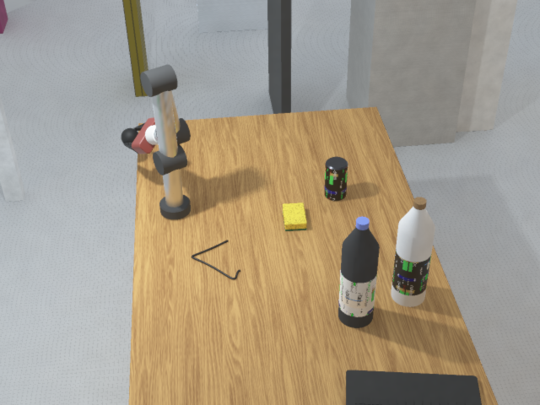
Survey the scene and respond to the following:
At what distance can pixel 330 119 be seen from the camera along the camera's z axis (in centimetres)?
276.3

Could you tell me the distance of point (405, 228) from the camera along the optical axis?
1.925m

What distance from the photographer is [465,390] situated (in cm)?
183.2

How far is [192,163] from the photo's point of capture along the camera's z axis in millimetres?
2569

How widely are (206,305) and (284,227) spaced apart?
0.369 m

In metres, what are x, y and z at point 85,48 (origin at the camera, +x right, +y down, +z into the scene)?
(-1.059, -0.885, 4.617)

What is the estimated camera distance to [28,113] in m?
4.070

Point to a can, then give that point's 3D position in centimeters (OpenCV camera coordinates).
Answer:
(336, 178), at (19.4, -7.0, 234.8)

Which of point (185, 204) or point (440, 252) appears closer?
point (185, 204)

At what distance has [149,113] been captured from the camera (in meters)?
4.055

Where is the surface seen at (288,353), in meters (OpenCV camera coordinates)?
(0.046, 0.364, 1.942)

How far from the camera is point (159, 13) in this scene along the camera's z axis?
4.965 m

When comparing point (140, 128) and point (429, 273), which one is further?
point (140, 128)

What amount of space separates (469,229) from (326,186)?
3.771ft

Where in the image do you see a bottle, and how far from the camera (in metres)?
(413,256), 1.951 metres

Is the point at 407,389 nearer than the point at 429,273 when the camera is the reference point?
Yes

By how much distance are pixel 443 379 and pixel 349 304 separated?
0.920ft

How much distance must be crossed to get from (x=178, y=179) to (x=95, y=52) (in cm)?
252.9

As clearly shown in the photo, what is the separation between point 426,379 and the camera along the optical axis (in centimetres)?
185.9
